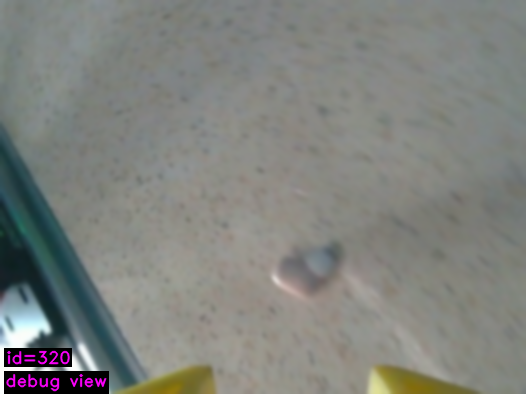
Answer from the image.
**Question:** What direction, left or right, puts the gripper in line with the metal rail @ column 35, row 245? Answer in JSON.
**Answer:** {"result": "left"}

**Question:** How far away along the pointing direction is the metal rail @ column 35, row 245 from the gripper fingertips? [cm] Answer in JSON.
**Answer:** {"result_cm": 21.7}

